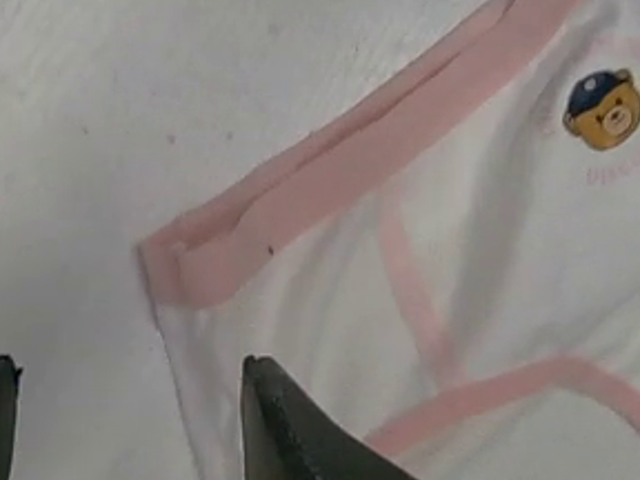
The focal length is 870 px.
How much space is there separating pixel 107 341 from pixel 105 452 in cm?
3.0

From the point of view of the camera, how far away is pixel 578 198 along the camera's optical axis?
0.892 ft

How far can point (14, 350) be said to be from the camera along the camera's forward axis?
220 millimetres

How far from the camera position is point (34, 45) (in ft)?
0.714

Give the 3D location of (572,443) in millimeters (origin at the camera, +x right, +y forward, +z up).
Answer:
(75, 277, -61)

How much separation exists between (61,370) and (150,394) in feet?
0.082

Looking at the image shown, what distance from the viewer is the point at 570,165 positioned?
0.270m

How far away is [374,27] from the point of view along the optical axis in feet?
0.816

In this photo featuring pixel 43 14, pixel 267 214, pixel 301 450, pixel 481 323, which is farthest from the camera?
pixel 481 323

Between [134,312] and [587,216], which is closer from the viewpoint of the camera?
[134,312]

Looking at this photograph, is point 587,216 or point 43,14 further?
point 587,216

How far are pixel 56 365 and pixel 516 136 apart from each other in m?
0.147

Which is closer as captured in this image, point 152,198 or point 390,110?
point 152,198

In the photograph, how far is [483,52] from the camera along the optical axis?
0.852 feet

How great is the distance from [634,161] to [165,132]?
14.3 centimetres

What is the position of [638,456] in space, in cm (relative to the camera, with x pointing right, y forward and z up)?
(9.6, 28.5, -6.7)

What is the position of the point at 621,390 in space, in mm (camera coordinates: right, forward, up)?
(90, 281, -46)

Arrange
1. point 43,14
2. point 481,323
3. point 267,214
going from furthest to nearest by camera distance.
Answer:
point 481,323
point 267,214
point 43,14

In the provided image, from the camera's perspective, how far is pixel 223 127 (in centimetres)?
23.6

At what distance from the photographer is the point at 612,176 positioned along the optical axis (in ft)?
0.905

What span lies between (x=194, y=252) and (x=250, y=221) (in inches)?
0.70

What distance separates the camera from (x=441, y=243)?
10.14 inches

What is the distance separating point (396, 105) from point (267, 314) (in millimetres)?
70
